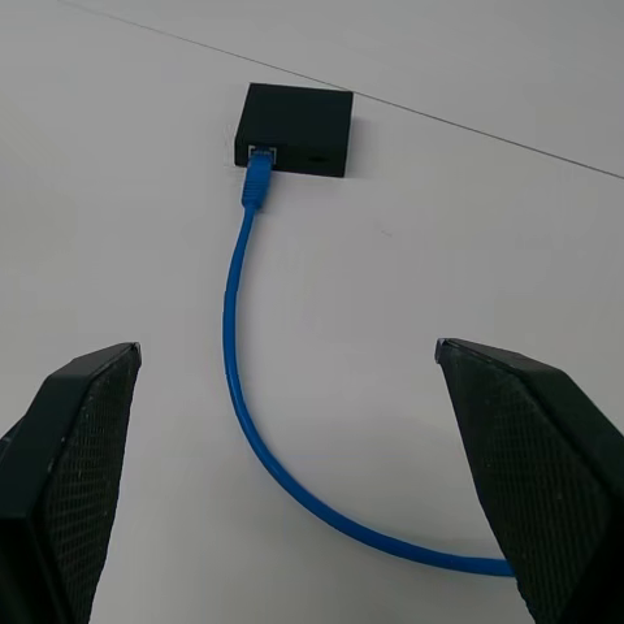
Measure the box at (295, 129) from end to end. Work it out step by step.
Physical span ≈ 5.7 cm
Edge pixels: (240, 123), (348, 135)
Apparent span = √((348 - 240)² + (135 - 123)²) = 109 px
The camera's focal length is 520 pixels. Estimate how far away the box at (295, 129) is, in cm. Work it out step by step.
Depth = focal length × physical span / apparent span = 520 × 5.7 / 109 = 27.2 cm
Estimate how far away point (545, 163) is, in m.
0.287
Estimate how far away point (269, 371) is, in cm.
21.9
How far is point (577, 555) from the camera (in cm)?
6.2
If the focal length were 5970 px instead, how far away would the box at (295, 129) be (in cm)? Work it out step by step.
Depth = focal length × physical span / apparent span = 5970 × 5.7 / 109 = 312.2 cm
